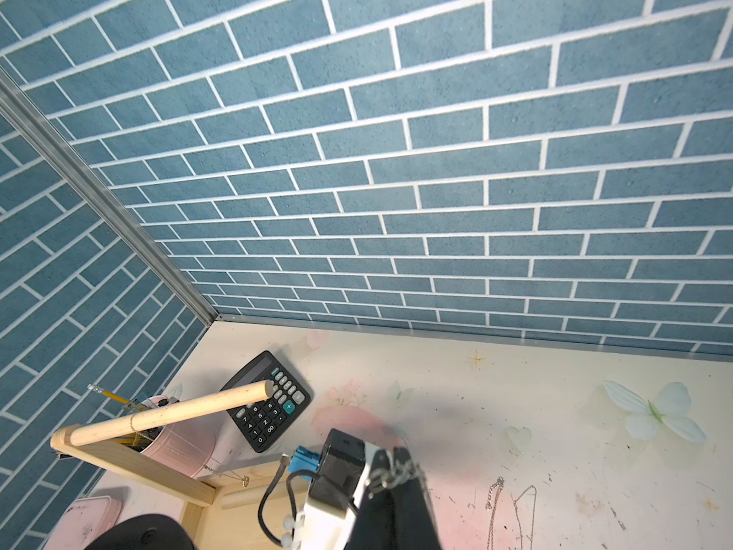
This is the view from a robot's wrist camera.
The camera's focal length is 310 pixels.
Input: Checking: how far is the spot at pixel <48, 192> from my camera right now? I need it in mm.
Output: 579 mm
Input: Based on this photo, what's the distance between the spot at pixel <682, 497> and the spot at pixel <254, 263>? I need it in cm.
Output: 74.8 cm
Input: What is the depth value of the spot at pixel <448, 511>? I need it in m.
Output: 0.405 m
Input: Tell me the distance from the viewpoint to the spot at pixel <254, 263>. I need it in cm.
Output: 66.0 cm
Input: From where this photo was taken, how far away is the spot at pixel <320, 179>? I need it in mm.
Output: 469 mm
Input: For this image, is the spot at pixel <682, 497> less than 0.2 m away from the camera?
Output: no
